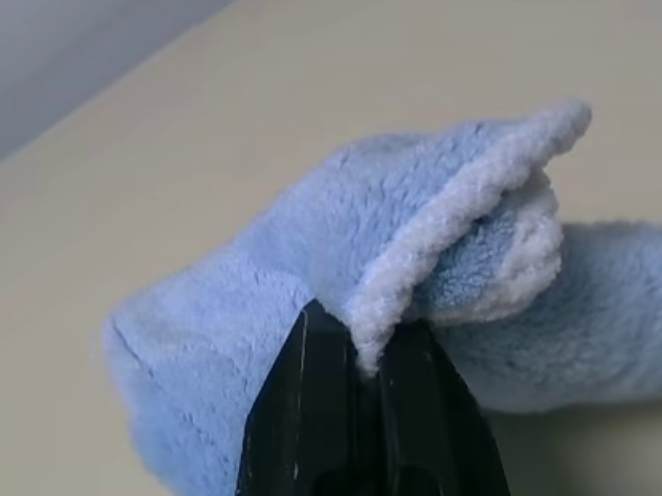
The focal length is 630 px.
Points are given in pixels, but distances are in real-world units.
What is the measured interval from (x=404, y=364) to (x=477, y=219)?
0.030m

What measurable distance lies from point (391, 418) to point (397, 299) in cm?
2.3

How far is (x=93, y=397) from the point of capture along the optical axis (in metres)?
0.338

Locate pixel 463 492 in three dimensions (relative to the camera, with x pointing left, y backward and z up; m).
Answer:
(-0.016, -0.078, -0.030)

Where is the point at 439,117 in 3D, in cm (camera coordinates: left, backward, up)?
(-5.9, -34.8, 7.1)

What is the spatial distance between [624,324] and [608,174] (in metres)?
0.147

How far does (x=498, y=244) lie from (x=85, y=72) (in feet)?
3.037

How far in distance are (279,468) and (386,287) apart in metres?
0.036

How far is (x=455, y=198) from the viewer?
0.355 ft

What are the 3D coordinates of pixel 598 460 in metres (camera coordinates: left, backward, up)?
(-0.078, -0.186, -0.062)

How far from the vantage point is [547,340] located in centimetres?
12.9

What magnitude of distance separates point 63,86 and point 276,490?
96.5cm

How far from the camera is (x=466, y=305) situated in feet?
0.369

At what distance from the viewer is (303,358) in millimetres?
101

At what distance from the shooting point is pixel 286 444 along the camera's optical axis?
86 millimetres

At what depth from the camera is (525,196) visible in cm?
11.3

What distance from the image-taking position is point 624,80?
29.7cm

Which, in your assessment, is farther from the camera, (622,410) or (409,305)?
(622,410)

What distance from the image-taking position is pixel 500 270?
0.365 feet
